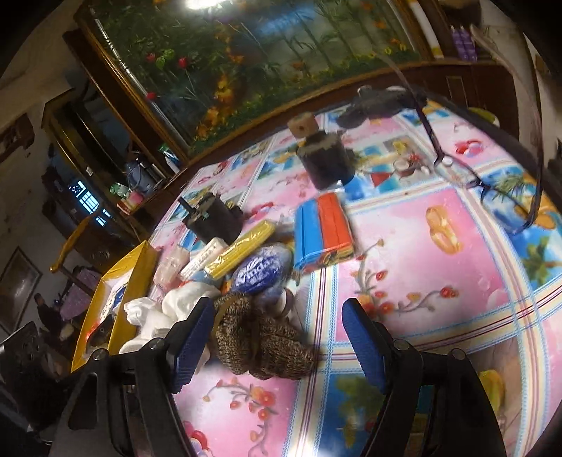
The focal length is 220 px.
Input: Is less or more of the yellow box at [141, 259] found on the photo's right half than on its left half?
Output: less
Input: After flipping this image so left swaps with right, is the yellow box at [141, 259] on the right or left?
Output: right
